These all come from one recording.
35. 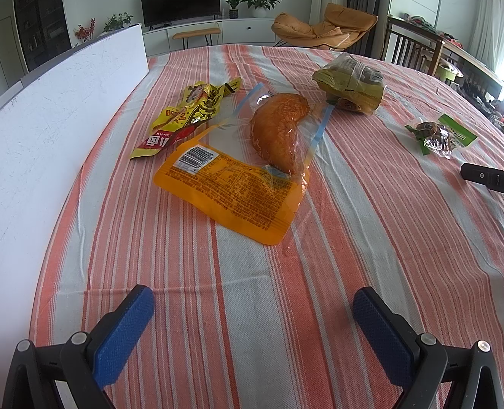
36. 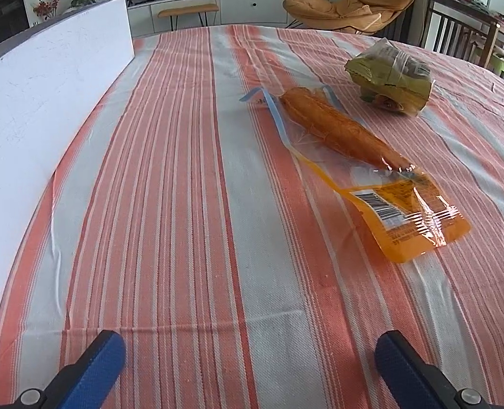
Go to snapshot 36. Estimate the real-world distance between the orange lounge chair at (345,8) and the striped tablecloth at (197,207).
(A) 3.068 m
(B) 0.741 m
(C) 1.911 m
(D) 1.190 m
C
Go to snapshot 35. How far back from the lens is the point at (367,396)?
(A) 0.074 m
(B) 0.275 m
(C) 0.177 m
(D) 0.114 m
A
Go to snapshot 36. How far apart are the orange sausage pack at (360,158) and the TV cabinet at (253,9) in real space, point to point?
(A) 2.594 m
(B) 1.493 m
A
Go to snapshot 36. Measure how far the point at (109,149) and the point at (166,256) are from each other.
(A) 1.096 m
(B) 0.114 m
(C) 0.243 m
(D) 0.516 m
B
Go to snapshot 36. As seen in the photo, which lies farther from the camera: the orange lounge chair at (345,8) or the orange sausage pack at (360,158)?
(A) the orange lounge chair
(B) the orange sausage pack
A
